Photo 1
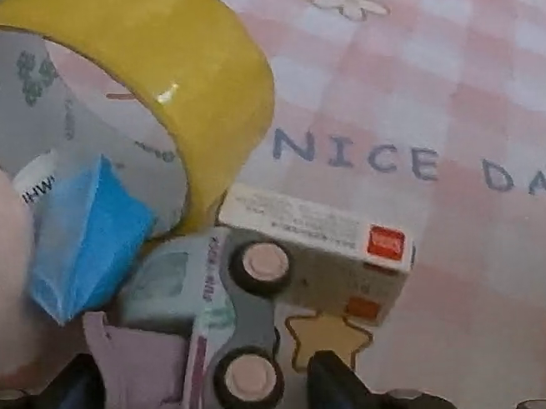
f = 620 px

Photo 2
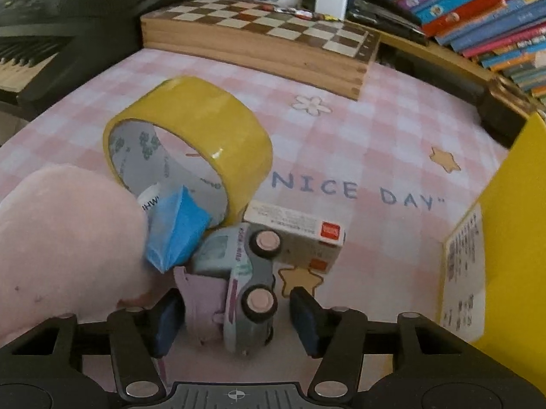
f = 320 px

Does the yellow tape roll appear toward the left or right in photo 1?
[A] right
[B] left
B
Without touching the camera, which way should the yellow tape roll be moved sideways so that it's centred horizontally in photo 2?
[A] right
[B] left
A
